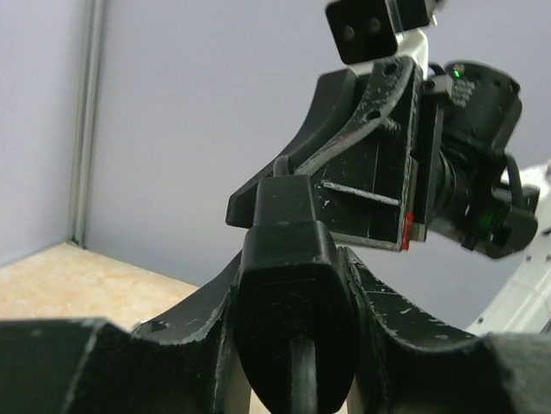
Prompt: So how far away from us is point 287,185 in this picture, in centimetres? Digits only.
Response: 12.6

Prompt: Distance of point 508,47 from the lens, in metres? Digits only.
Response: 0.586

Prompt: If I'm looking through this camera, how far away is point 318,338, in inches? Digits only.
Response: 3.5

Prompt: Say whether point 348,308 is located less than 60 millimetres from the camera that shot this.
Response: no

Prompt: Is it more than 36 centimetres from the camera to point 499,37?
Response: yes

